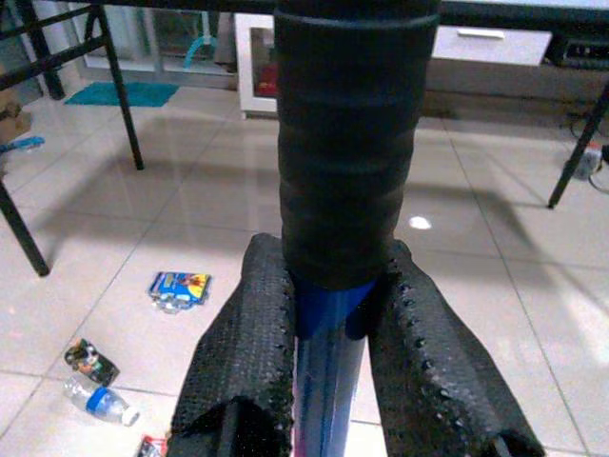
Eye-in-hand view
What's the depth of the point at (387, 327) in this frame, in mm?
77 millimeters

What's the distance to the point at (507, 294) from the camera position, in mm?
1032 millimeters

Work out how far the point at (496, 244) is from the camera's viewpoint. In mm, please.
1187 millimeters

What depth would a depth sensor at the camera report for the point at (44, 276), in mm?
1051 millimeters

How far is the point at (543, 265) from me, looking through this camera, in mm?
1122 millimeters

